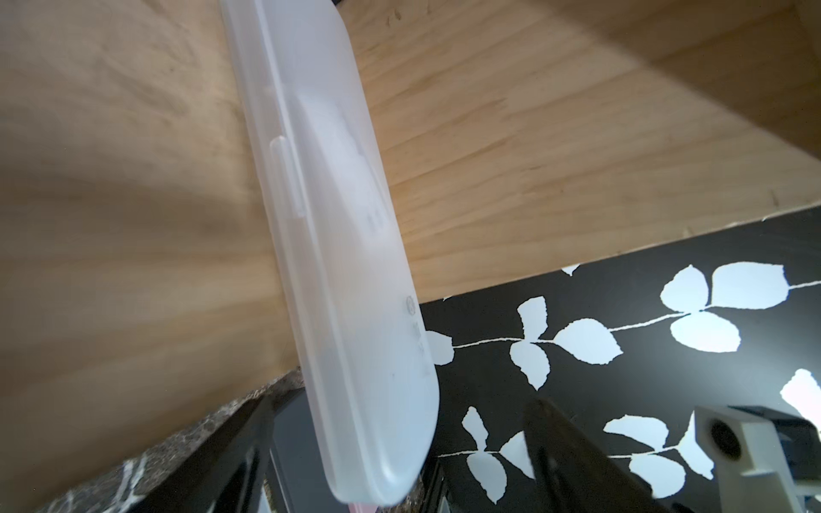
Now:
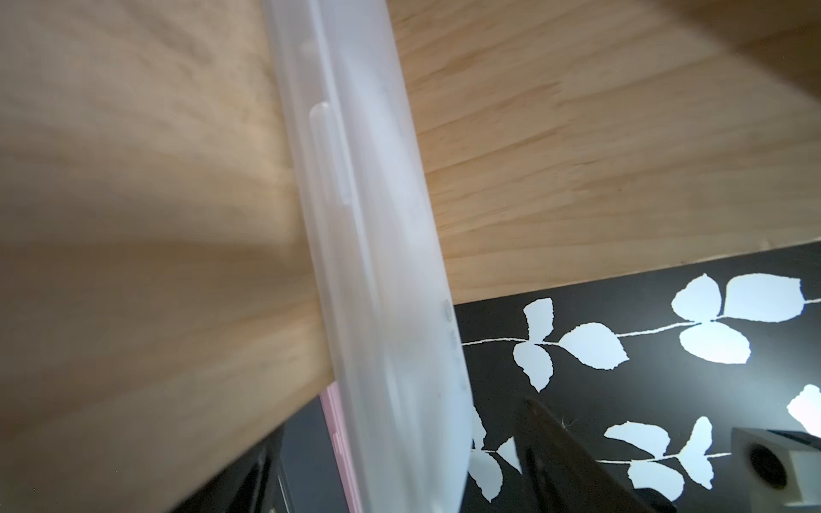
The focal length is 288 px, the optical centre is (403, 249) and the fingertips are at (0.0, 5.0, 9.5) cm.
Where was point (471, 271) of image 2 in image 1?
[438, 270]
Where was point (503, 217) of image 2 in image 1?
[464, 220]
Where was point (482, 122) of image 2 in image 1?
[441, 136]
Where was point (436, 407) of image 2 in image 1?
[396, 391]
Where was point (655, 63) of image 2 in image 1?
[585, 79]
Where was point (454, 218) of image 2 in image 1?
[421, 223]
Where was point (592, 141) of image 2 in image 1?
[536, 148]
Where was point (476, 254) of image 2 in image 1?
[442, 254]
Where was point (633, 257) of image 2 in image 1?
[575, 250]
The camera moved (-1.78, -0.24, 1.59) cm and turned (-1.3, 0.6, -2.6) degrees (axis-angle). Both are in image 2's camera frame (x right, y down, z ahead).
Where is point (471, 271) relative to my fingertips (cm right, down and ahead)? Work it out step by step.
Same point in image 1: (438, 270)
Lens distortion: small
Corrected for the turn = (438, 270) rotated by (1.3, -0.6, 2.6) degrees = (434, 265)
Shift in x = 434 − 471 = -37 px
Pixels from centre = 434 − 403 = 31 px
Depth = (focal length × move right − pixels from centre × move ahead) ÷ shift = (288 × (-1.78) − 31 × 1.59) ÷ (-37) = (-512.64 − 49.29) ÷ (-37) = -561.93 ÷ (-37) = 15.2 cm
Right of the camera = (x − centre x) × depth ÷ focal length = (471 − 403) × 15.2 ÷ 288 = 3.6 cm
Down from the camera = (y − centre y) × depth ÷ focal length = (271 − 249) × 15.2 ÷ 288 = 1.2 cm
From the fingertips = (right, down, depth) − fingertips = (3.6, 1.2, 15.2) − (0.0, 5.0, 9.5) = (3.6, -3.8, 5.7) cm
Would the fingertips close on that exact spot? no
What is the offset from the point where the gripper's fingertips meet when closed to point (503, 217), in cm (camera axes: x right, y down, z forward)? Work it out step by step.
Same point in image 1: (464, 220)
Lens distortion: small
Corrected for the turn = (464, 220) rotated by (1.3, -0.6, 2.6) degrees = (462, 216)
Shift in x = 462 − 503 = -41 px
Pixels from centre = 462 − 403 = 59 px
Depth = (focal length × move right − pixels from centre × move ahead) ÷ shift = (288 × (-1.78) − 59 × 1.59) ÷ (-41) = (-512.64 − 93.81) ÷ (-41) = -606.45 ÷ (-41) = 14.8 cm
Right of the camera ≈ 5.2 cm
Down from the camera ≈ -1.5 cm
From the fingertips = (right, down, depth) − fingertips = (5.2, -1.5, 14.8) − (0.0, 5.0, 9.5) = (5.2, -6.5, 5.3) cm
Would the fingertips close on that exact spot? no
